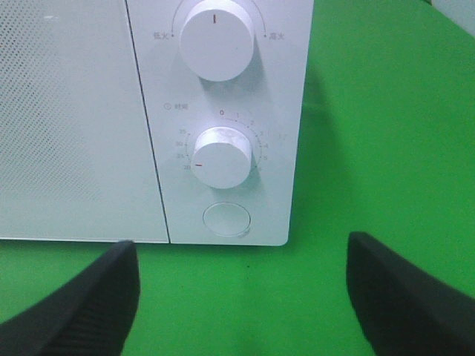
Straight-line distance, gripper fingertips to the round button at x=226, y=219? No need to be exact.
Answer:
About 0.16 m straight-line.
